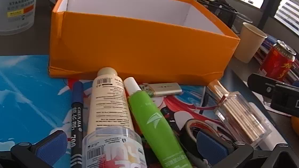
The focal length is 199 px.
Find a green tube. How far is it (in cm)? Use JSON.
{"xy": [159, 134], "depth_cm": 21.4}
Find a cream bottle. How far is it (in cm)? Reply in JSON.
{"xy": [108, 102], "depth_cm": 22.6}
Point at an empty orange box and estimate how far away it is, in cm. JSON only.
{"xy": [140, 49], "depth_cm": 26.6}
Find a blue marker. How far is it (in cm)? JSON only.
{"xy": [77, 129], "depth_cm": 20.8}
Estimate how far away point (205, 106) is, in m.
0.300
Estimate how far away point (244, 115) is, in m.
0.251
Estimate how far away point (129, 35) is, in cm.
25.1
